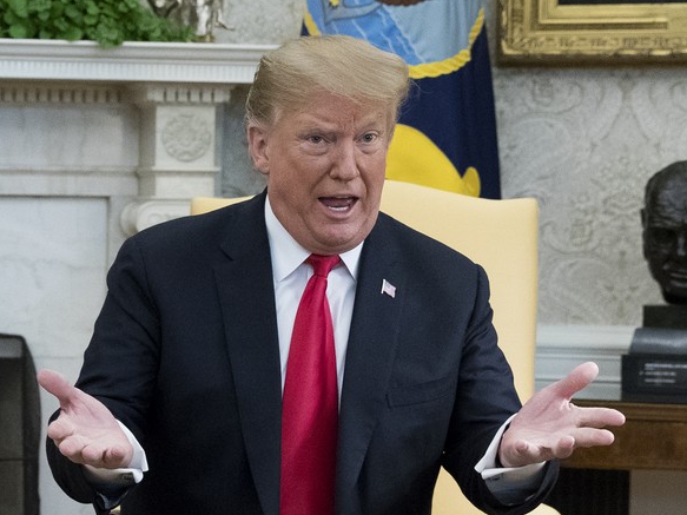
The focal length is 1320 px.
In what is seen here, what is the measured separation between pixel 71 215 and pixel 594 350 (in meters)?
1.59

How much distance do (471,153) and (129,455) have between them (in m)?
2.02

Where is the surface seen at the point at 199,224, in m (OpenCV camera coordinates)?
(-0.24, -0.05, 2.18)

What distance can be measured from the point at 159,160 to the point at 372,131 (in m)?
1.90

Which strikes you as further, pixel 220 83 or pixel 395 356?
pixel 220 83

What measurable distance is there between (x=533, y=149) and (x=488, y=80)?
310 millimetres

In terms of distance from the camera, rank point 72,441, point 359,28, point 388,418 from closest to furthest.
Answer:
point 72,441
point 388,418
point 359,28

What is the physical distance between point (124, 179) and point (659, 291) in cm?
160

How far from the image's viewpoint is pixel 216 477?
1979 mm

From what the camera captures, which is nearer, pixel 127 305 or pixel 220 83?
pixel 127 305

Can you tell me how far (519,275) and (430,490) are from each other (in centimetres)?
70

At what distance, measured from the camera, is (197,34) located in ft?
12.3

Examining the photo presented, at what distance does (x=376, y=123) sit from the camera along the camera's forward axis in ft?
6.49

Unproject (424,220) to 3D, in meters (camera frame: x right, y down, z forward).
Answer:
(0.16, -0.07, 2.66)

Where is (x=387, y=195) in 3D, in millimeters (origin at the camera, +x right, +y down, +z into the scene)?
(88, -126, 2665)

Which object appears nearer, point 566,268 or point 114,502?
point 114,502

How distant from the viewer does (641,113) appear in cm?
384

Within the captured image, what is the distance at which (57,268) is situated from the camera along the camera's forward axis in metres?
3.93

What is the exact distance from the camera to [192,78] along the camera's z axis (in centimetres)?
369

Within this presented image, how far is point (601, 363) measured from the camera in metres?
3.84

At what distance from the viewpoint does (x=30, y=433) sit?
3845 millimetres

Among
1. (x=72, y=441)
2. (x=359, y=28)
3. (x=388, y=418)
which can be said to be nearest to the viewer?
(x=72, y=441)

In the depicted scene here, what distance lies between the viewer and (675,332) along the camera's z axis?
3413mm
